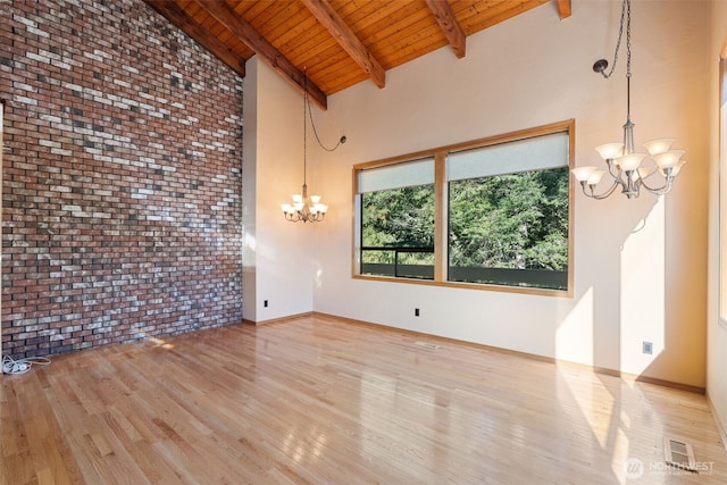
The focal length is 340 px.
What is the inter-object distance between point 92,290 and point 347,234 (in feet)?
11.4

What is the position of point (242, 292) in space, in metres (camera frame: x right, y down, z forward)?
(-1.98, 0.82, 5.65)

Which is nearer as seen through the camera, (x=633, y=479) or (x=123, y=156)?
(x=633, y=479)

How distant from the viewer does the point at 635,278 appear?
3.27m

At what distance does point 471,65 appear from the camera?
4375 mm

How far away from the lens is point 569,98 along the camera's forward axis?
12.0ft

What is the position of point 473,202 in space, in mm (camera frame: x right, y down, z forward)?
(1424, -516, 4473)

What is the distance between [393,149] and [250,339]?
3.40m

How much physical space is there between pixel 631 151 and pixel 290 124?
15.7 feet

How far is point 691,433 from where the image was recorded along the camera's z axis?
2375mm

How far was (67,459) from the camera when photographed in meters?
2.06

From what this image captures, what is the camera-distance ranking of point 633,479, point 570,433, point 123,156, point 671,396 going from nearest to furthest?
point 633,479 < point 570,433 < point 671,396 < point 123,156

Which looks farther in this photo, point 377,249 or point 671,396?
point 377,249

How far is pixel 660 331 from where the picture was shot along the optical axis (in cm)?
315

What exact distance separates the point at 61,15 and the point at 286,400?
16.4 ft

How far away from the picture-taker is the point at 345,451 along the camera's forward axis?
215 cm

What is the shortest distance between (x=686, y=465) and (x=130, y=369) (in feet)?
14.9

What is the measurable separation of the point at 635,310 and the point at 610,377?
69cm

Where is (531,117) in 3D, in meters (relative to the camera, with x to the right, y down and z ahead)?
(1.90, -1.42, 3.91)

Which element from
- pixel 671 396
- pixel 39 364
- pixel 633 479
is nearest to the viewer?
pixel 633 479

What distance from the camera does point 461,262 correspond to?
455 centimetres

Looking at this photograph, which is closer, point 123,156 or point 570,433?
point 570,433

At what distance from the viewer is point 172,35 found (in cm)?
492
